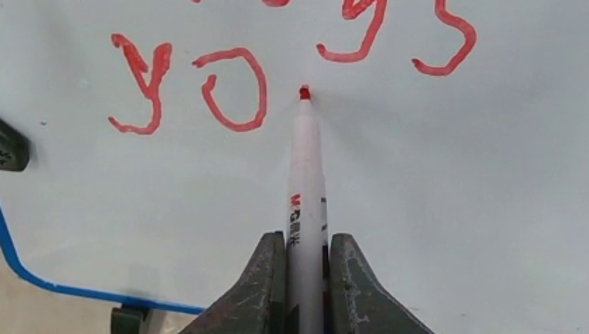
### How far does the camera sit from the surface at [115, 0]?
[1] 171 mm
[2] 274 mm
1

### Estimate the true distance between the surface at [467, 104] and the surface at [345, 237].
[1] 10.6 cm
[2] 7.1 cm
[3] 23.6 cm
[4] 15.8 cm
2

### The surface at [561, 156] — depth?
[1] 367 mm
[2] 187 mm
2

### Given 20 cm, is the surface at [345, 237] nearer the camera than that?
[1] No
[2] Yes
2

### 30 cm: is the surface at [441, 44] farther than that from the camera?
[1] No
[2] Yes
1

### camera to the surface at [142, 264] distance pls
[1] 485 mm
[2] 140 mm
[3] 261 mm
3

